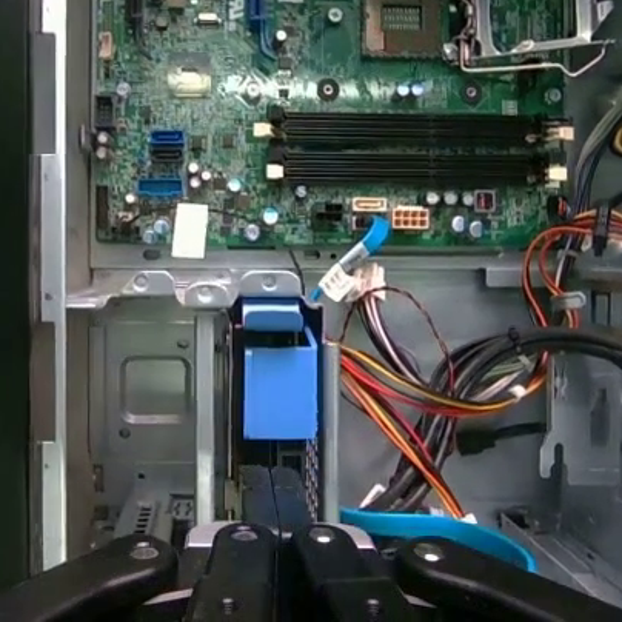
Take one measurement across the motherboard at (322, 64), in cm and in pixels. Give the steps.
Real size ≈ 22.8 cm
Opposite edges: (96, 63), (543, 66)
Size in the image = √((543 − 96)² + (66 − 63)²) = 447 px
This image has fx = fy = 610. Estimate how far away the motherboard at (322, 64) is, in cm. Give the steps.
Distance = focal length × real size ÷ size in the image = 610 × 22.8 ÷ 447 = 31.1 cm
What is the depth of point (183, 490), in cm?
32.8
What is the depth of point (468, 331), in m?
0.33
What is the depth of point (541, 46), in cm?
30.2
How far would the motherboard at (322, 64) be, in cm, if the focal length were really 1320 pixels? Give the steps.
Distance = focal length × real size ÷ size in the image = 1320 × 22.8 ÷ 447 = 67.3 cm
